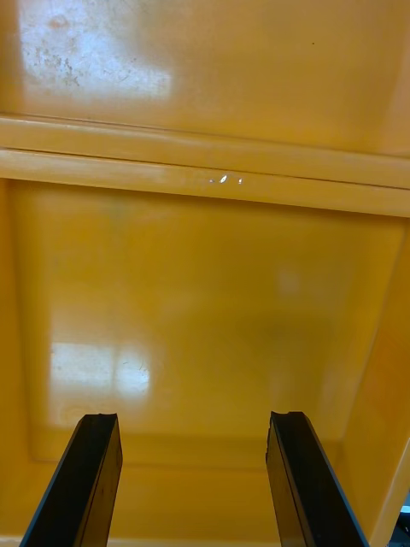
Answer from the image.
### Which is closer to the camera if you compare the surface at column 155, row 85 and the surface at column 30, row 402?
surface at column 155, row 85

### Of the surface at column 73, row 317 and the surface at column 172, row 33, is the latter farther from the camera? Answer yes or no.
No.

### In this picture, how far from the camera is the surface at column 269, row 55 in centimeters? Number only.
21.9

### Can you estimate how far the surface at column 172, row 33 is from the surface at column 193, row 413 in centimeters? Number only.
30.0

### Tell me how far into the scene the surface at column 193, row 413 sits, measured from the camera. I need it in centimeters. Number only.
30.7

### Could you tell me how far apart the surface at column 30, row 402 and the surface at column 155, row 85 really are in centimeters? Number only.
28.3

